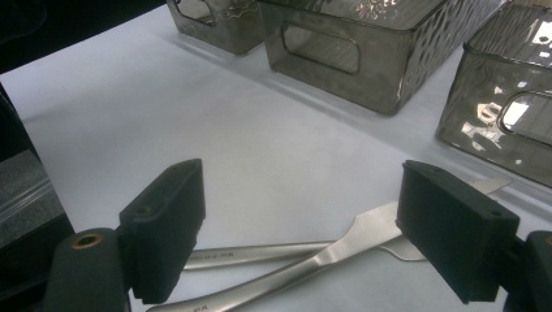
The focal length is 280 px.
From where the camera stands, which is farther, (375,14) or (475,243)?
(375,14)

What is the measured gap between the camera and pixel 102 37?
44.6 cm

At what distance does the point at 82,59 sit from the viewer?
0.404 meters

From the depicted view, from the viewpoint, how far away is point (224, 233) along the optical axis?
194 millimetres

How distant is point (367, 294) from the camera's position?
0.156 metres

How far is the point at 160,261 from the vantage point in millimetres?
66

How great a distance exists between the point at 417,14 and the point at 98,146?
392 millimetres

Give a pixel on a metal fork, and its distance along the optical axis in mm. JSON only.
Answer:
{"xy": [365, 228], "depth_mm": 172}

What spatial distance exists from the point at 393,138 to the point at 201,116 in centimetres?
18.0

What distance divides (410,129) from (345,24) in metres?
0.099

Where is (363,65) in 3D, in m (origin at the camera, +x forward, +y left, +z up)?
(0.223, -0.070, 0.071)

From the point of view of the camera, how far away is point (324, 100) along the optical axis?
27.0 cm

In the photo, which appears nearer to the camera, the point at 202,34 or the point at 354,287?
the point at 354,287

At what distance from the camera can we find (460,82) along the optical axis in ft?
0.586

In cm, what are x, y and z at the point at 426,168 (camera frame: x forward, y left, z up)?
(9.2, -4.9, -0.4)

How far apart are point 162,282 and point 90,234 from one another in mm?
20

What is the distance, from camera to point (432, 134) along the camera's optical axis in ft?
0.734

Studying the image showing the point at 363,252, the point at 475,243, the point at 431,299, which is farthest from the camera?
the point at 363,252
